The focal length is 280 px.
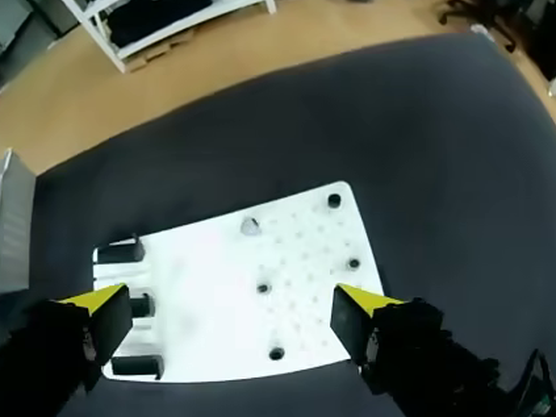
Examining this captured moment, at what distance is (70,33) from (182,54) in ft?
7.862

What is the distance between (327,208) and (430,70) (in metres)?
0.250

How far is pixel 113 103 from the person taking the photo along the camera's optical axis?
1.490 m

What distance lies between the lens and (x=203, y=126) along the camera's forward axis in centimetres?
32.7

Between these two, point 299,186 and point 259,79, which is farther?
point 259,79

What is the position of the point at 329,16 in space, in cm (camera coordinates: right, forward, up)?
(37.1, 145.2, 120.8)

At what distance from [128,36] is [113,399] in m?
1.993

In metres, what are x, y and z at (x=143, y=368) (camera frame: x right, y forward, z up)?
(-0.120, 0.210, -0.156)

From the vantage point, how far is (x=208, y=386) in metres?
0.221

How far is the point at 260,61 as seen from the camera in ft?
4.547

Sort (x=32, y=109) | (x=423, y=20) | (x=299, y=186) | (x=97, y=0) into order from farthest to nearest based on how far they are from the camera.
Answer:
(x=32, y=109)
(x=423, y=20)
(x=97, y=0)
(x=299, y=186)

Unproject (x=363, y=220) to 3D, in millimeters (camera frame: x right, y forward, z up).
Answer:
(81, 256, -12)

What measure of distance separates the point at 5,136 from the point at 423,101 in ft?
11.037

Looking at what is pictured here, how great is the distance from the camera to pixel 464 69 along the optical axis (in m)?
0.296

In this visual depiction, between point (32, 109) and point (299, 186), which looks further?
point (32, 109)

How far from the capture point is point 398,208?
25.3 cm

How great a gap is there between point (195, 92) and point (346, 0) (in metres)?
1.260

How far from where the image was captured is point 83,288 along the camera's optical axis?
276 millimetres

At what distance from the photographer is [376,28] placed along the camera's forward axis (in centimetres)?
135.9

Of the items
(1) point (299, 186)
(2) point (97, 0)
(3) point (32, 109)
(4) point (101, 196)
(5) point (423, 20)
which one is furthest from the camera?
(3) point (32, 109)

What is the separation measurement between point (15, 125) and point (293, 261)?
316.8cm

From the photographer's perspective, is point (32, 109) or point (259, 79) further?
point (32, 109)

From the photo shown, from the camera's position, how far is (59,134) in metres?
1.507
